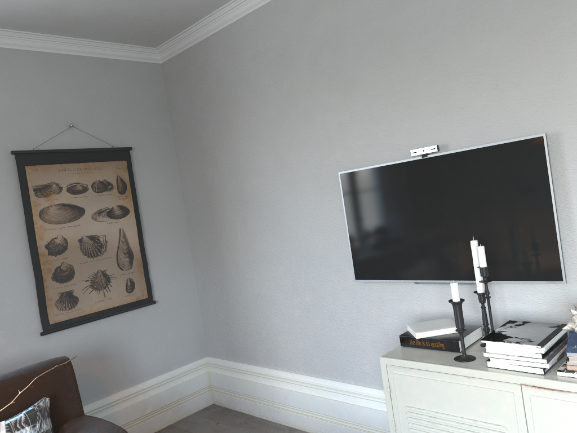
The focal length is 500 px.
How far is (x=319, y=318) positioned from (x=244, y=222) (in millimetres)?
841

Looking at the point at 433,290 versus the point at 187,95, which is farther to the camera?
the point at 187,95

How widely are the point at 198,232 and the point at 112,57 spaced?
4.57ft

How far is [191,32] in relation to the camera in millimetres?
3455

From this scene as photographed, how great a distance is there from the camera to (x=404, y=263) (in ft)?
8.24

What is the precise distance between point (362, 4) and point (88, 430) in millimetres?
2458

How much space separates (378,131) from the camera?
101 inches

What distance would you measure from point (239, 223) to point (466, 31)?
6.19 ft

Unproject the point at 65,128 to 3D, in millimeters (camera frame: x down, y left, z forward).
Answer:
(-559, 1467, 3290)

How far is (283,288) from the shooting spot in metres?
3.21

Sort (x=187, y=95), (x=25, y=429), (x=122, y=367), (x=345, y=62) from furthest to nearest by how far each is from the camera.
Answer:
(x=187, y=95) > (x=122, y=367) > (x=345, y=62) > (x=25, y=429)

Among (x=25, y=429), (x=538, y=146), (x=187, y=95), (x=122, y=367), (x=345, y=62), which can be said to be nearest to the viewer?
(x=538, y=146)

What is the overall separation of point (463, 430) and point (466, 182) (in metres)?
1.03

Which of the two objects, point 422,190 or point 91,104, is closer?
point 422,190

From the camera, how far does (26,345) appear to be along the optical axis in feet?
9.87

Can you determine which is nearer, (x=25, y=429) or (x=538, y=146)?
(x=538, y=146)

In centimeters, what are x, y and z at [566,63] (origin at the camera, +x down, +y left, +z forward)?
(-58, -108, 194)

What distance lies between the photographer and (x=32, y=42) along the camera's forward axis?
10.4 ft

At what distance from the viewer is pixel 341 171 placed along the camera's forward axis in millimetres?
2768

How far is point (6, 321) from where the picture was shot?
294cm

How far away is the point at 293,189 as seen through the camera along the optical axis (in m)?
3.04

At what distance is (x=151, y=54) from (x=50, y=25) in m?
0.82

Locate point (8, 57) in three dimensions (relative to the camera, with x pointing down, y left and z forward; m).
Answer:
(-0.96, 1.73, 3.08)
